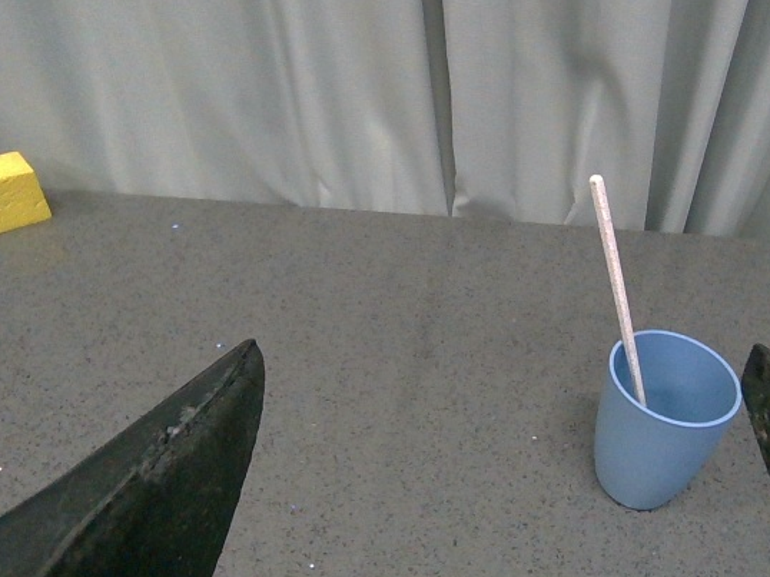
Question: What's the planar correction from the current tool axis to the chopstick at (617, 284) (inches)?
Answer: right 4in, then down 4in

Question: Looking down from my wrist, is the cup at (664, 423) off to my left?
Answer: no

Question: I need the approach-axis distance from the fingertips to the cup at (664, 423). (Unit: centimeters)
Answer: 15cm

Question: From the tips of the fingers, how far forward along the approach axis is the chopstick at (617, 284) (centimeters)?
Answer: 20cm

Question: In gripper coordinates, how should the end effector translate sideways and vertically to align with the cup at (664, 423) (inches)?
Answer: right 4in, then down 7in

